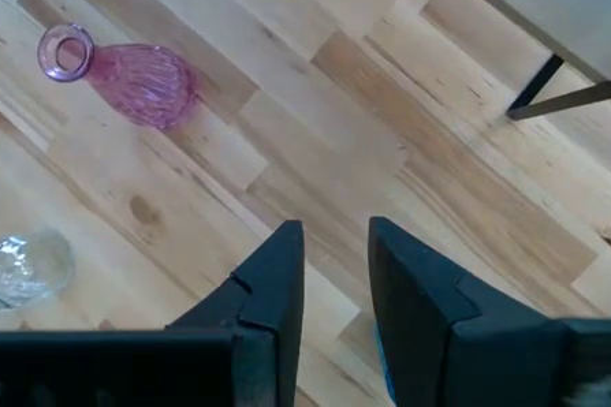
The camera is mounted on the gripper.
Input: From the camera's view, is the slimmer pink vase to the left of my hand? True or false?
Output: true
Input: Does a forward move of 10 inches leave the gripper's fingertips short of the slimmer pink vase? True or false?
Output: false
